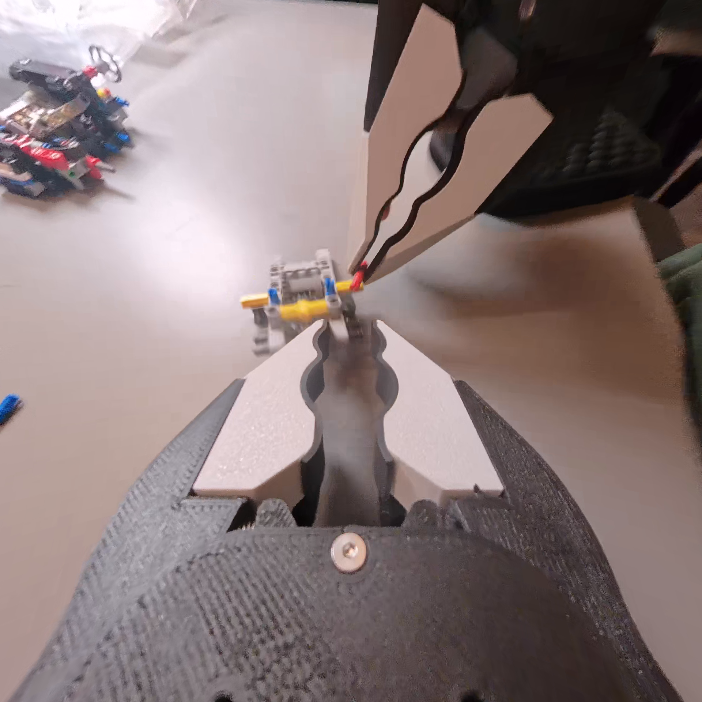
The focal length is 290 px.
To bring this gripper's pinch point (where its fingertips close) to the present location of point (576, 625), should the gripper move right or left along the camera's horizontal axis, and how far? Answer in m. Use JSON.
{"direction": "right", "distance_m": 0.032}

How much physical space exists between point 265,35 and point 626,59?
1.434 ft

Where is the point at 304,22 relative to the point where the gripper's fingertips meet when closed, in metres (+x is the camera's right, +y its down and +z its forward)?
(-0.060, -0.415, 0.232)

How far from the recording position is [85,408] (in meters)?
0.157

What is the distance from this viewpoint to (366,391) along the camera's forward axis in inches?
6.60

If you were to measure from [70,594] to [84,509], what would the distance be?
0.105 feet

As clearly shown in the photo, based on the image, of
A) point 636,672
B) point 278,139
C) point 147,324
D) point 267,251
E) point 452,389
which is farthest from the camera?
point 278,139

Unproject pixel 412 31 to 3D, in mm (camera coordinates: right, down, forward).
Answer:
(22, -115, 106)

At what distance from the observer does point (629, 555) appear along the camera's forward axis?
0.136 meters

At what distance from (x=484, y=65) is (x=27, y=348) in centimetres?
27.5

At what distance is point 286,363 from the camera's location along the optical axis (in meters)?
0.102

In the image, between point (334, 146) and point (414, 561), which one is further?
point (334, 146)

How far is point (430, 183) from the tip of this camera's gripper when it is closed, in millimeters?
174

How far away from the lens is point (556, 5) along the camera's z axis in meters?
0.097

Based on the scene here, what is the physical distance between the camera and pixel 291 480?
6.8cm

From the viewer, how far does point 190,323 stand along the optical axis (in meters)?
0.183

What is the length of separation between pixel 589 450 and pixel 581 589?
140mm

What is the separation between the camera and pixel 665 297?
20.3cm

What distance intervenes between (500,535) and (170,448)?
75 mm

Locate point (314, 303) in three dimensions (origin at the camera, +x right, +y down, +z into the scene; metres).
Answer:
(-0.019, -0.024, 0.151)

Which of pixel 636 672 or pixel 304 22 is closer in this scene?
pixel 636 672

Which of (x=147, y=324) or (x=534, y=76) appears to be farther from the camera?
(x=147, y=324)

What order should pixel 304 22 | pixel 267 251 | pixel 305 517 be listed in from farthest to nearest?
pixel 304 22 > pixel 267 251 > pixel 305 517

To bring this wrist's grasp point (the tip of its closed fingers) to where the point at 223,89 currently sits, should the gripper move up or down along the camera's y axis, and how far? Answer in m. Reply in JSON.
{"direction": "up", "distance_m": 0.257}

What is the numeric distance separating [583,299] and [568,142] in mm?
119

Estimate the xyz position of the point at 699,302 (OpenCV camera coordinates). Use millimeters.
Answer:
(229, -32, 193)

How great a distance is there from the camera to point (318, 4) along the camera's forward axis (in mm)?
411
